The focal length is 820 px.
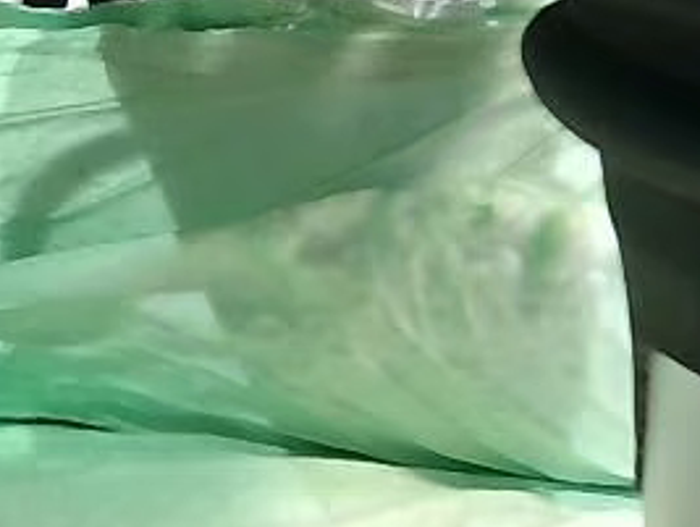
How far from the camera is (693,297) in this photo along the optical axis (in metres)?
0.064

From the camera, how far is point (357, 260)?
0.363 feet

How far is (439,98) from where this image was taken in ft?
0.388

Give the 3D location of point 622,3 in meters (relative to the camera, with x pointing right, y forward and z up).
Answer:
(0.018, 0.057, 0.018)

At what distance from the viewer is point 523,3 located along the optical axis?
0.387ft

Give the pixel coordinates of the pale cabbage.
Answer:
(108,357)

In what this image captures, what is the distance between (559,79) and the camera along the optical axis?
6.4 cm

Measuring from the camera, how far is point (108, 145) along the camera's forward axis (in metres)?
0.125

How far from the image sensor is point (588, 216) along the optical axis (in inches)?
4.40

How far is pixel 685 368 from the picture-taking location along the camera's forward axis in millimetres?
68
